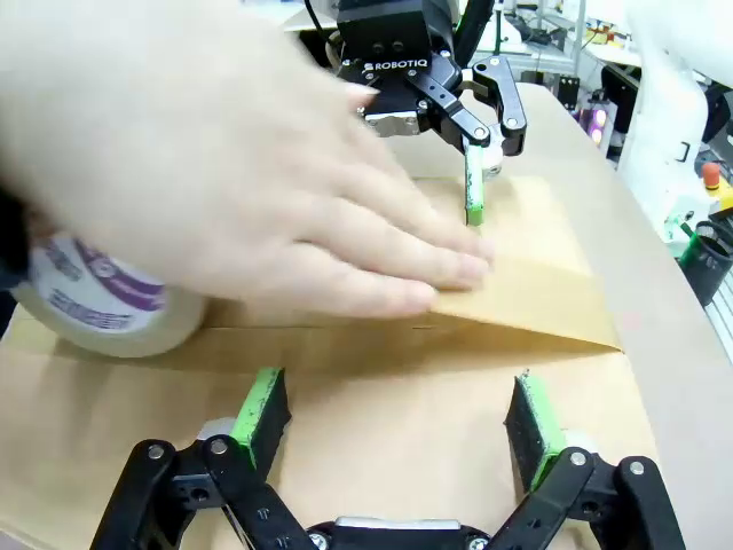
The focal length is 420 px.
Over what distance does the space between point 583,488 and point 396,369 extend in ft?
0.303

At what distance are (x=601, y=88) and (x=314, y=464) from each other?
7.397 ft

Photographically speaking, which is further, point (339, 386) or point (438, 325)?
point (438, 325)

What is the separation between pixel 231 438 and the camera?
0.320 ft

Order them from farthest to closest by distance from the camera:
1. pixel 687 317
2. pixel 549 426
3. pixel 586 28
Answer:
pixel 586 28 > pixel 687 317 > pixel 549 426

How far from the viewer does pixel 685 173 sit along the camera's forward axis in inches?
19.17

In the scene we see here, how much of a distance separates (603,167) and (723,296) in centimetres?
29.4

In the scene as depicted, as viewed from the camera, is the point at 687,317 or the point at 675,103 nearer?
the point at 687,317

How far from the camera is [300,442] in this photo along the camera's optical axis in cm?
14.3

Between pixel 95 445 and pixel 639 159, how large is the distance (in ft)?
2.314

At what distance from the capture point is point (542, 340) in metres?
0.189

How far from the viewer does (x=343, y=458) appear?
0.448ft

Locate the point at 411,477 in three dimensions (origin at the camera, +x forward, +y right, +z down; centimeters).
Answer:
(12.9, 1.5, 6.6)

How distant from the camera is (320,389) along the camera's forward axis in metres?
0.158

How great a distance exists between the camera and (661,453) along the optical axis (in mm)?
219

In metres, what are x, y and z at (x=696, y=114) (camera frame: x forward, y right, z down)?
(0.419, 0.467, -0.237)

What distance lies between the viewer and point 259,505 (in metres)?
0.077

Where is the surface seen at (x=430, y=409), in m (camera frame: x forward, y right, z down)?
(0.148, 0.023, 0.048)

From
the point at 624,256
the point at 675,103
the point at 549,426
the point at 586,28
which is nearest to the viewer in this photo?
the point at 549,426

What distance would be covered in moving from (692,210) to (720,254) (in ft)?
0.380

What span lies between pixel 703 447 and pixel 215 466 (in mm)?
318

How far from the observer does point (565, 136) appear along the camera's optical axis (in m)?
0.524
